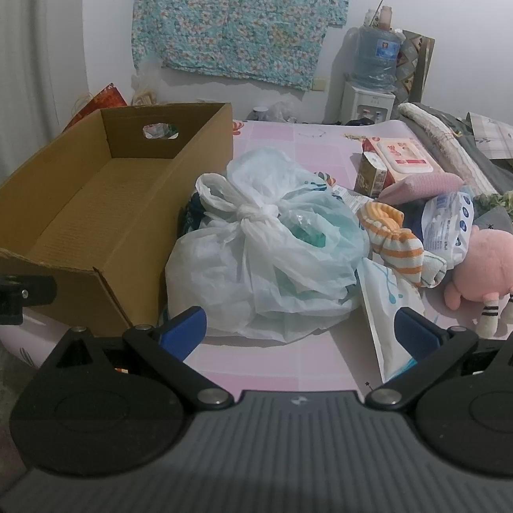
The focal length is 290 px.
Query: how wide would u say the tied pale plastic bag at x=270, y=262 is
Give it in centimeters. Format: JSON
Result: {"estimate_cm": 16.3}
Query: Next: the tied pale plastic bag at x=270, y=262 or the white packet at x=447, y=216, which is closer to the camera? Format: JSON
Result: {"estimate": "tied pale plastic bag"}
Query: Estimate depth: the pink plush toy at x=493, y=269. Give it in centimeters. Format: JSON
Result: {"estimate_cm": 28.4}
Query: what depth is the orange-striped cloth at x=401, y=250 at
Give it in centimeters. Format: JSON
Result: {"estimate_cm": 29.2}
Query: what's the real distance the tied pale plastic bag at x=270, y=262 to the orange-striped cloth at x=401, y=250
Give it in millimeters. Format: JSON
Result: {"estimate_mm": 138}
